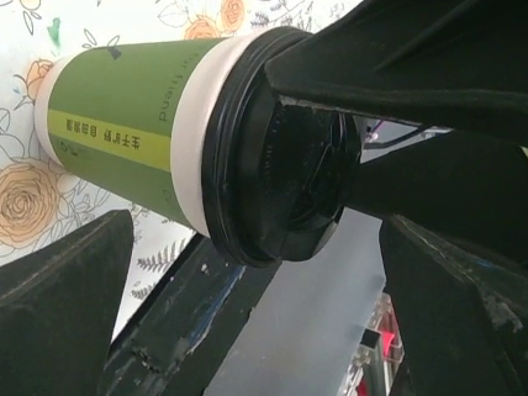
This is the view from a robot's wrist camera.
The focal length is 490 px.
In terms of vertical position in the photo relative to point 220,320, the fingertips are further up.
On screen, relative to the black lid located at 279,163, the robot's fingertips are lower.
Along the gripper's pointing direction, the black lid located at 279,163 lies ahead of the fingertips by 0.021 m.
